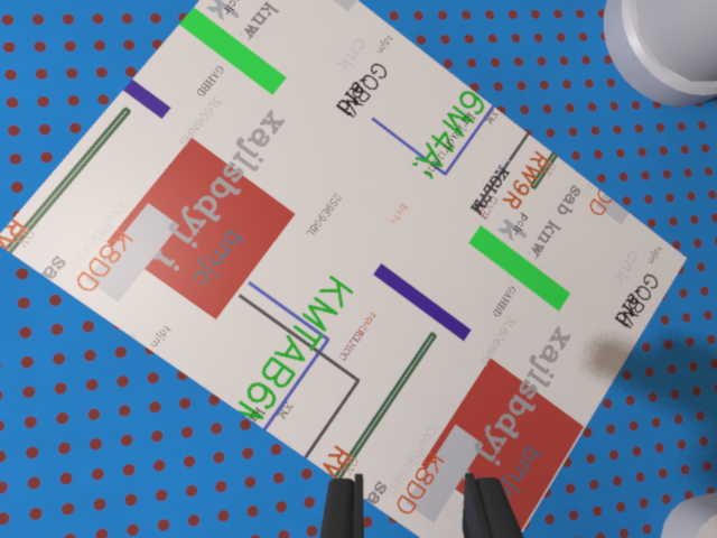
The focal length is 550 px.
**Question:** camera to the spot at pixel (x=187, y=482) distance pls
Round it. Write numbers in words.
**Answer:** Ten inches.

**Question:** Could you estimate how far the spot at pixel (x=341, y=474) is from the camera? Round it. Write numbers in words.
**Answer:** Eleven inches.

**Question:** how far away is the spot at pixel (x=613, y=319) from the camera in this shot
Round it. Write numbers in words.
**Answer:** Twelve inches.

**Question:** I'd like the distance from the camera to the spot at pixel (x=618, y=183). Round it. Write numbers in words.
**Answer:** Twelve inches.

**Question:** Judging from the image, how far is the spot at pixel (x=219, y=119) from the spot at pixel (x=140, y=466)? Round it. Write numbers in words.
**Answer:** Seven inches.

